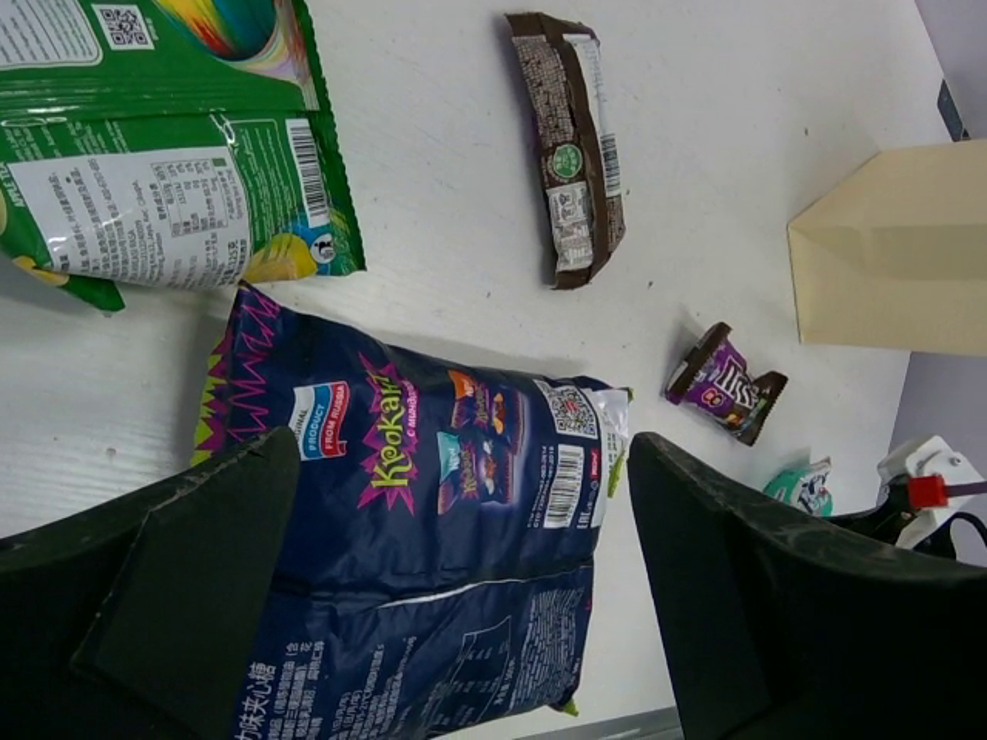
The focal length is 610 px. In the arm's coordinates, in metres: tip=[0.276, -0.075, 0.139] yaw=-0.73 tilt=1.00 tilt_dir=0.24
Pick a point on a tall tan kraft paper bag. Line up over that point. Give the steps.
Tall tan kraft paper bag: at (889, 250)
Going straight down, the gripper lands at: (318, 404)
Error right in the picture: about 0.440 m
Error up in the picture: about 0.075 m
Picture right, in the arm's axes = (cos(yaw), sin(yaw)) = (cos(-0.73), sin(-0.73)) = (0.745, -0.667)
Picture up, in the arm's axes = (-sin(yaw), cos(yaw)) = (0.667, 0.745)
Move = error right * picture right + error up * picture up = 0.440 * (0.745, -0.667) + 0.075 * (0.667, 0.745) = (0.378, -0.238) m
New position = tip + move = (0.276, -0.075) + (0.378, -0.238) = (0.654, -0.313) m
Distance to move = sqrt(0.378^2 + (-0.238)^2) = 0.447 m
Lined up before moving (within 0.02 m)? 0.447 >= 0.02, so no
